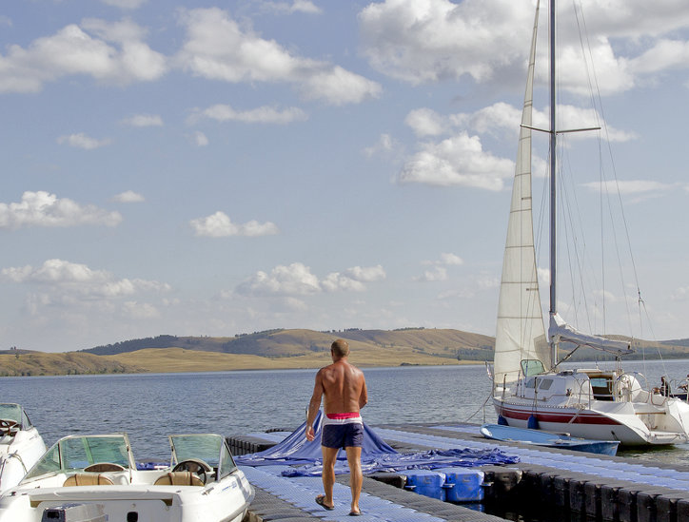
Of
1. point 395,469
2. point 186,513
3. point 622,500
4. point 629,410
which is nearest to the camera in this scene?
point 186,513

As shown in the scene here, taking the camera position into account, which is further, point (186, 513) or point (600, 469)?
point (600, 469)

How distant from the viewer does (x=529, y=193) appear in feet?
130

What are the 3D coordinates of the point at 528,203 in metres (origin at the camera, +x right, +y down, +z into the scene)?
(8.03, -2.49, 39.58)

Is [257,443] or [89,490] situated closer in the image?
[89,490]

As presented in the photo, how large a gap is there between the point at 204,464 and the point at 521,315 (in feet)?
91.9

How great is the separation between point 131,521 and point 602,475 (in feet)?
34.7

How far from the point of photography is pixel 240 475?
13224mm

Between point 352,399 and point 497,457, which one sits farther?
point 497,457

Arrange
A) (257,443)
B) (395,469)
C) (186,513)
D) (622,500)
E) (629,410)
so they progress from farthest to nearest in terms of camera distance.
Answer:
(629,410) > (257,443) > (395,469) > (622,500) > (186,513)

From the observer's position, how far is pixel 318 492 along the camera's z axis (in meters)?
15.8

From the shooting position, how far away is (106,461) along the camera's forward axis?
41.0ft

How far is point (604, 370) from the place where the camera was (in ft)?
110

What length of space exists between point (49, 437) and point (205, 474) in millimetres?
31700

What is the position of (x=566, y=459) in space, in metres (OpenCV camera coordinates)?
(5.08, 4.56, 20.77)

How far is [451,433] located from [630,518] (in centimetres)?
1258

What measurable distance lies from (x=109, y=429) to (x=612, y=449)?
28470mm

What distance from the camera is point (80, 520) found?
9.41 metres

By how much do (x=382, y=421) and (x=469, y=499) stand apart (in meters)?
32.4

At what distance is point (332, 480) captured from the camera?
12.5m

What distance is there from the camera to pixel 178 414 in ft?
197

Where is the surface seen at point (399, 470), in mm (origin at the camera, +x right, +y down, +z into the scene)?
(1121, 4318, 18546)

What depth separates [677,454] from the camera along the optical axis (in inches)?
1233
